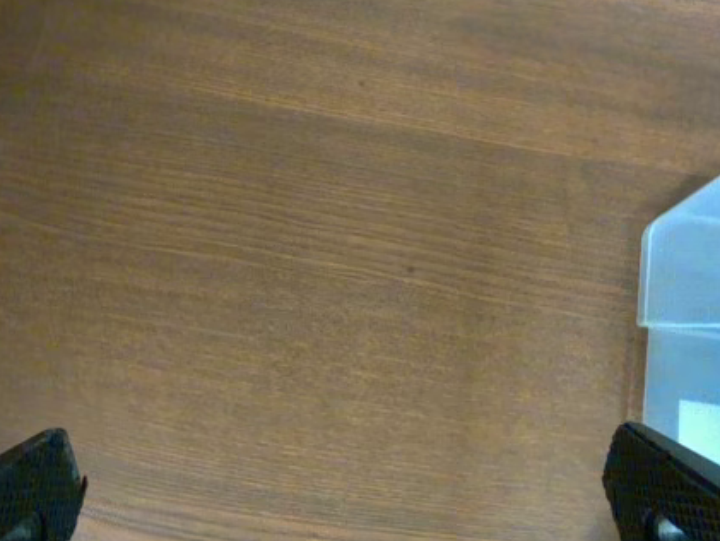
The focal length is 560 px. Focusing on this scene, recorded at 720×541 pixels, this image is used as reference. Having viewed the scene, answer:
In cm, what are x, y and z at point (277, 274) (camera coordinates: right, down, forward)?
(-5.1, 0.3, 34.4)

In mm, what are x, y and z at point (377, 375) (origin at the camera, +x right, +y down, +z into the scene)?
(10, 63, 336)

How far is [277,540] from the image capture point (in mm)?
316

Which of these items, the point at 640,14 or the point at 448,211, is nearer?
the point at 448,211

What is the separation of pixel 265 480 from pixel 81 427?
0.113 metres

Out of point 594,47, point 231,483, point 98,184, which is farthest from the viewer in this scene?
point 594,47

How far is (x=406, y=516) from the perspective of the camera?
1.056 ft

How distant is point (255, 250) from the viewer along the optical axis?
1.135 feet

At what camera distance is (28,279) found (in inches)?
13.25

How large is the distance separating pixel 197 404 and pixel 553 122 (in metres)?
0.290

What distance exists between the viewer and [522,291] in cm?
34.9

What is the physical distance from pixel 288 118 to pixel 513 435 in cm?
24.3

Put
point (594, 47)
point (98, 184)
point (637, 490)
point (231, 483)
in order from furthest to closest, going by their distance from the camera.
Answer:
point (594, 47), point (98, 184), point (231, 483), point (637, 490)

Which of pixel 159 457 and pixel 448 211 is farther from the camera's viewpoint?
pixel 448 211

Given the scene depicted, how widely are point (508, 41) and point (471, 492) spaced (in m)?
0.294

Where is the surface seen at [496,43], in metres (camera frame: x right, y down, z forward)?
(0.094, -0.156, 0.380)

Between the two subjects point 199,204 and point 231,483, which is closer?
point 231,483

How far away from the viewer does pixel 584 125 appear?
0.371 metres

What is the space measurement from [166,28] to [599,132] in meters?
0.301

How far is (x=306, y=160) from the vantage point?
0.358 metres

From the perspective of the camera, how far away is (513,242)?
354 mm

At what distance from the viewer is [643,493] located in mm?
86

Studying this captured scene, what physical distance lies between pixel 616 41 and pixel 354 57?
18.3 centimetres
